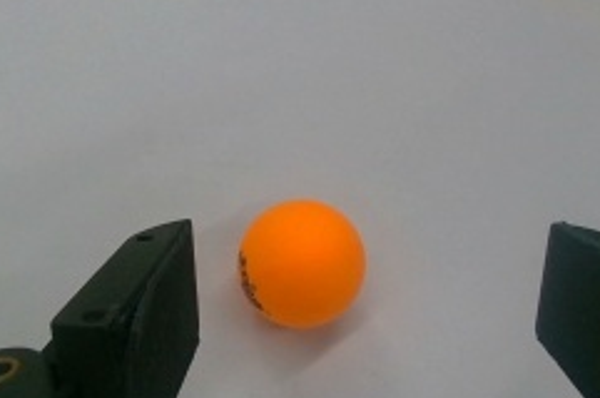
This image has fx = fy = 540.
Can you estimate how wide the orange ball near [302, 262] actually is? approx. 3.9cm
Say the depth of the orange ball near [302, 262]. approx. 15.8cm
